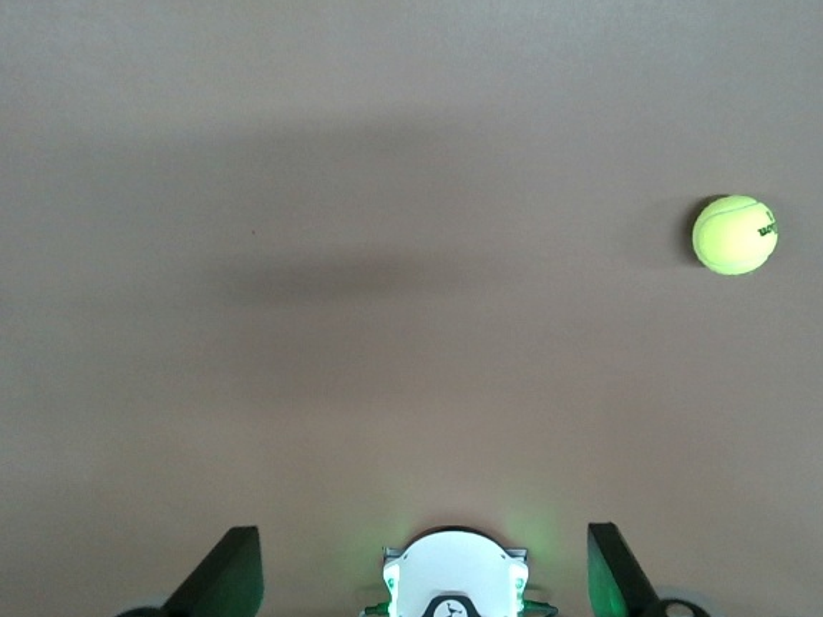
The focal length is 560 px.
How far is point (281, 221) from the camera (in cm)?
52.2
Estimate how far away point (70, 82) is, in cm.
46.8
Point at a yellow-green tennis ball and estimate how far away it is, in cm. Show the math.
Pixel: (736, 235)
Edge pixels: (735, 195), (735, 274)
Span in pixels = 274 - 195 = 79 px
True span ≈ 6.8 cm
Distance = focal length × true span / span in pixels = 560 × 6.8 / 79 = 48.2 cm
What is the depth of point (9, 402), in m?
0.62
